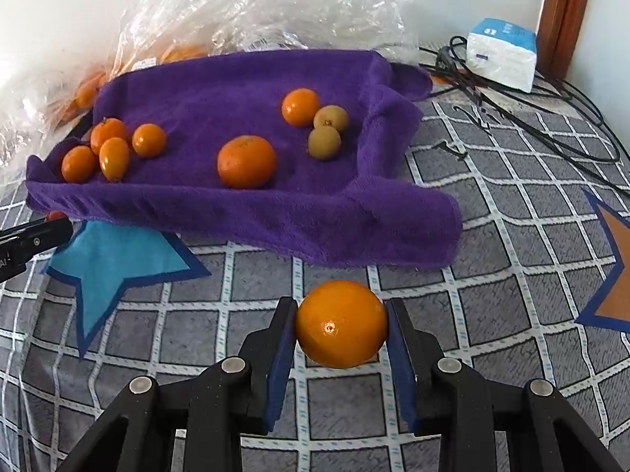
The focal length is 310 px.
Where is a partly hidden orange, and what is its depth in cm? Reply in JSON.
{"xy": [341, 326], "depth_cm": 9.7}
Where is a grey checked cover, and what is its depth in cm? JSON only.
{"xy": [339, 468], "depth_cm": 11.3}
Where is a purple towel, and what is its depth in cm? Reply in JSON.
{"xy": [339, 212], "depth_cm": 16.1}
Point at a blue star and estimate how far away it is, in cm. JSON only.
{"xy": [106, 260], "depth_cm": 18.3}
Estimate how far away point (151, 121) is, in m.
0.28
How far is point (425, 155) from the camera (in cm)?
22.9
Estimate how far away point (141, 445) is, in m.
0.04
